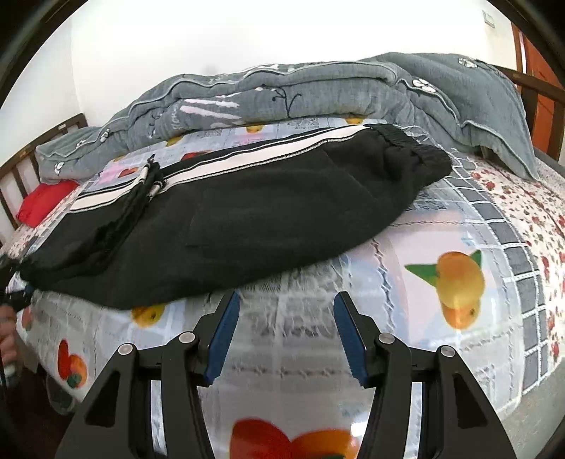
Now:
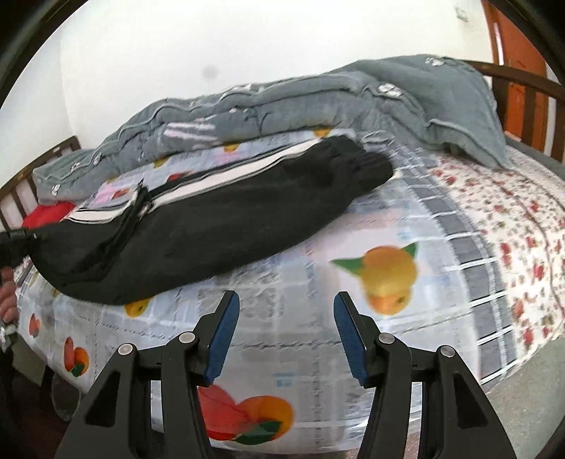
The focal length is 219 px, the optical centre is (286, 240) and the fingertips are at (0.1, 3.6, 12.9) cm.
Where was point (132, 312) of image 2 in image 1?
[141, 319]
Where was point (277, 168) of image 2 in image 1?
[318, 151]
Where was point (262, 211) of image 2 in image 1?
[301, 201]
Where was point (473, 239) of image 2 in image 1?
[523, 250]
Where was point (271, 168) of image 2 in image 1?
[311, 151]
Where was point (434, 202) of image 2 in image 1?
[484, 207]
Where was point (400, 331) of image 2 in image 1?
[467, 345]
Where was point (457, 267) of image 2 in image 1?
[512, 279]
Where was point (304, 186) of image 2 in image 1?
[356, 176]
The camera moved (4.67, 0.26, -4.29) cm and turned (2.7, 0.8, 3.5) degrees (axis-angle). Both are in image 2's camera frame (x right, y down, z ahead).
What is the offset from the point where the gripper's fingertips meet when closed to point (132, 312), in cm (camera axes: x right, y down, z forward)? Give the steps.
Match in image 1: (141, 319)
Lens distortion: large, but it mostly cancels out here
Without the rotation = (141, 319) rotated by (-2.7, -0.8, -3.5) degrees = (139, 341)
Parallax in y = 341 - 312 = 29 px
Pixels from centre = 341 - 240 = 101 px
Depth = (focal length × move down - pixels from centre × move ahead) / parallax = (219 × 0.26 - 101 × (-4.29)) / 29 = (56.94 - (-433.29)) / 29 = 490.23 / 29 = 16.9 cm
Right of the camera ≈ -15.3 cm
Down from the camera ≈ 7.1 cm
Offset = (right, down, depth) - fingertips = (-15.3, 7.1, 16.9) - (0.1, 3.6, 12.9) = (-15.4, 3.5, 4.0) cm
Would closing now pinch that exact spot? no
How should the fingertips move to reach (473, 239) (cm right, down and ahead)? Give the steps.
Match in image 1: (523, 250)
Lens distortion: too large to triangulate
Estimated depth ≈ 17.1 cm
Right of the camera ≈ 20.1 cm
Down from the camera ≈ -0.1 cm
Offset = (right, down, depth) - fingertips = (20.1, -0.1, 17.1) - (0.1, 3.6, 12.9) = (20.0, -3.7, 4.2) cm
Would closing now pinch that exact spot? no
